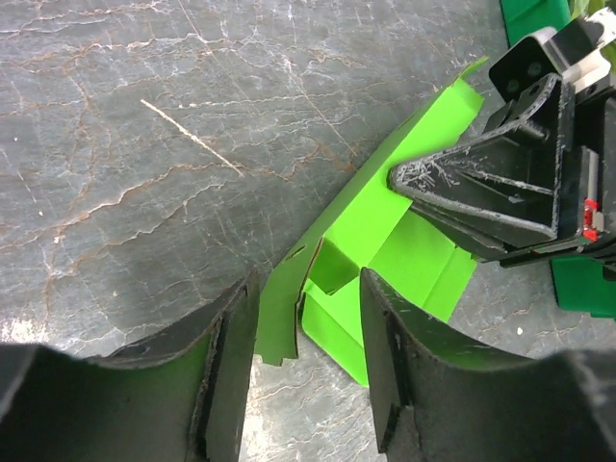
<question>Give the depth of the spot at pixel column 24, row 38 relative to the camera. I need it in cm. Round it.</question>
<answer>The depth is 19 centimeters.</answer>
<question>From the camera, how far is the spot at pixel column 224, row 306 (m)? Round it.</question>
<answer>0.11 meters, roughly.</answer>
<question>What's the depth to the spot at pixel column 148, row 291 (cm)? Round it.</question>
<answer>20 centimeters, roughly.</answer>
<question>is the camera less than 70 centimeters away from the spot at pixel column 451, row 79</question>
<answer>Yes.</answer>
